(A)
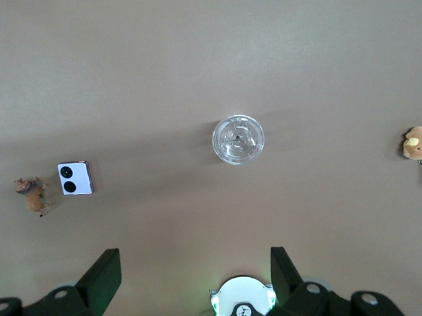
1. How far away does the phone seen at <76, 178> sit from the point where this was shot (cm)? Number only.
64.1
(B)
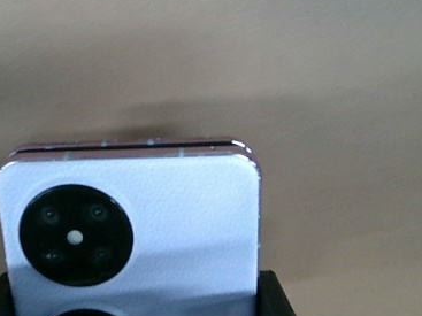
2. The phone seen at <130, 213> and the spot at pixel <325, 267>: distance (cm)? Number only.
12.0
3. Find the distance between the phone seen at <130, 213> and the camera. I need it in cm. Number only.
12.1
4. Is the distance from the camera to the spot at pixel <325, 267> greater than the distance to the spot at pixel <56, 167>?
Yep
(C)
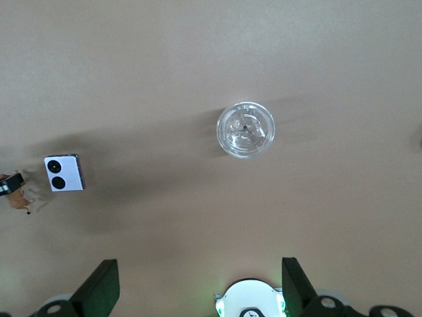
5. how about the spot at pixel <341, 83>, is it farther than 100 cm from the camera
Nope
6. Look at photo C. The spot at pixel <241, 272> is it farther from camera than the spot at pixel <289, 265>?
Yep
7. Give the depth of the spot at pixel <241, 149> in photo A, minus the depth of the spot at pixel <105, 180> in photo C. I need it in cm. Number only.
-16.6
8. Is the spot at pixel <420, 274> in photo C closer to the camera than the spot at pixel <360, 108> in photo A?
Nope
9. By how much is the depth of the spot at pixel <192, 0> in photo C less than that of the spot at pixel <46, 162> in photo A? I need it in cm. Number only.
11.3
